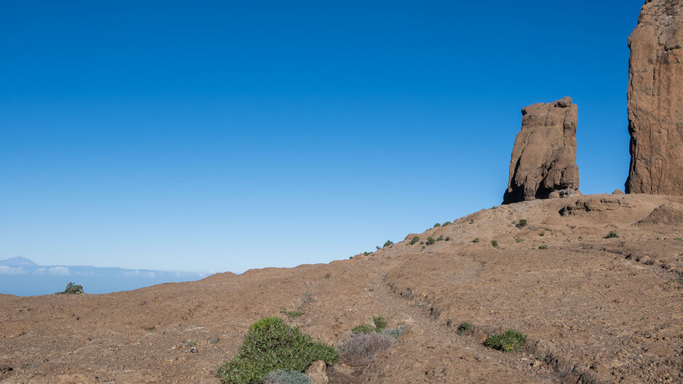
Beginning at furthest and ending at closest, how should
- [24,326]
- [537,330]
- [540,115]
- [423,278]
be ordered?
[540,115] > [423,278] > [24,326] > [537,330]

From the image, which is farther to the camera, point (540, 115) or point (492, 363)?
point (540, 115)

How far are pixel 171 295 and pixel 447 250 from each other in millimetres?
19672

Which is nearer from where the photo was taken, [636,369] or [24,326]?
[636,369]

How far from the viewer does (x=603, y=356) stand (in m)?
11.3

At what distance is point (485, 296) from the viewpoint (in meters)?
19.3

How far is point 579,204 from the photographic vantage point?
3719 cm

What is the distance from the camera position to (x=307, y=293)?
24618mm

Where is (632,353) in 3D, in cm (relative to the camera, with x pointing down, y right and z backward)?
(355, 643, -1133)

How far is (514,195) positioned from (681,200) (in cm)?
1809

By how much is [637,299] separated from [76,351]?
1641 centimetres

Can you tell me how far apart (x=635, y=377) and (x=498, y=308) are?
7097 mm

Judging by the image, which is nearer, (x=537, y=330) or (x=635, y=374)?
(x=635, y=374)

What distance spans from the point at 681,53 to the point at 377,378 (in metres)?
39.8

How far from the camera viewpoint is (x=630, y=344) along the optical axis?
470 inches

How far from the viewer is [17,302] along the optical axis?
74.0 ft

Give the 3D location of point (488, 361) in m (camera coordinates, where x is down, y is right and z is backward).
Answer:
(3.93, 3.46, -12.10)

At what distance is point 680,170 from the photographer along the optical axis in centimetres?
3830

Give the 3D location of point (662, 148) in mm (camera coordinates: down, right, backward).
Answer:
(-3438, 25175, -38919)

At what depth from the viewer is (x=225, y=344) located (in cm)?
1485

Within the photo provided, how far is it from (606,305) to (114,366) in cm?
1399

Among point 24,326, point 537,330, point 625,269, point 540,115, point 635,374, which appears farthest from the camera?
point 540,115

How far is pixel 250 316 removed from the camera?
18.7m
